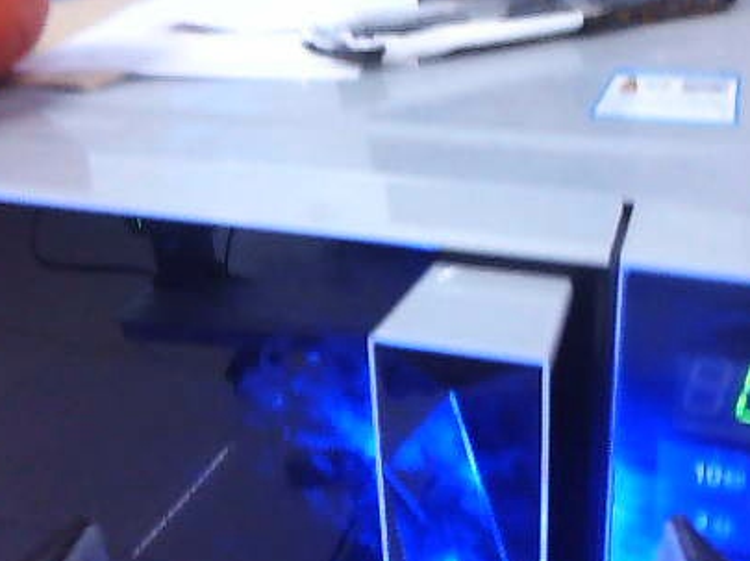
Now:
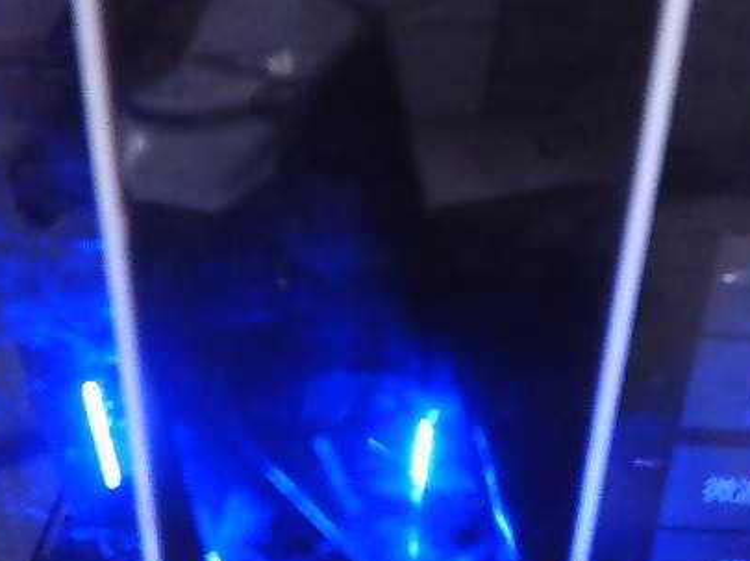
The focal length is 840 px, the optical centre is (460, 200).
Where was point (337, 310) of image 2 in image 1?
[447, 471]
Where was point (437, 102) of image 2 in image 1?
[477, 411]
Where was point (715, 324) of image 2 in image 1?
[664, 483]
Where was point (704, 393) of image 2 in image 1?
[662, 518]
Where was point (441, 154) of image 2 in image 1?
[479, 426]
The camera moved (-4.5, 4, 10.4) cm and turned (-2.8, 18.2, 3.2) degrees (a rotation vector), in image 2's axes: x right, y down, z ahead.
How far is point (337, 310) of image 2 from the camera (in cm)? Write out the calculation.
Match in image 1: (447, 471)
Lens distortion: small
Corrected for the turn = (447, 471) rotated by (2.8, -18.2, -3.2) degrees = (187, 447)
Disparity in x = 187 - 337 = -150 px
Pixels from centre = 187 - 460 = -273 px
Depth = (focal length * move right - pixels from centre * move ahead) / disparity = (840 * (-4.5) - (-273) * 10.4) / (-150) = (-3780 - (-2839.2)) / (-150) = -940.8 / (-150) = 6.3 cm
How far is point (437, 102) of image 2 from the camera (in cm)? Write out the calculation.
Match in image 1: (477, 411)
Lens distortion: small
Corrected for the turn = (477, 411) rotated by (2.8, -18.2, -3.2) degrees = (215, 382)
Disparity in y = 382 - 102 = 280 px
Pixels from centre = 382 - 200 = 182 px
Depth = (focal length * move down - pixels from centre * move ahead) / disparity = (840 * 4 - 182 * 10.4) / 280 = (3360 - 1892.8) / 280 = 1467.2 / 280 = 5.2 cm
